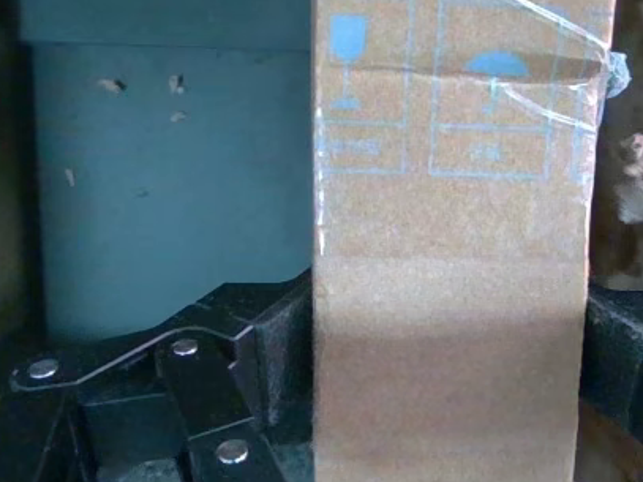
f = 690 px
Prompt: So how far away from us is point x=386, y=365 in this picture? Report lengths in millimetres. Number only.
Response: 134

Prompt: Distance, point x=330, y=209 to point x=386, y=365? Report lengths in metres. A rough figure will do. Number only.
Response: 0.03

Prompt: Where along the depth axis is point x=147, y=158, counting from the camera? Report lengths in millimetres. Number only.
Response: 354

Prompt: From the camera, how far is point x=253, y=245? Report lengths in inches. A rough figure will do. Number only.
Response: 14

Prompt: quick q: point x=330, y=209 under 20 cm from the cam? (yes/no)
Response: Yes

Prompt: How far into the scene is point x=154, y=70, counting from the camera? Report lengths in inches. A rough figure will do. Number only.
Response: 13

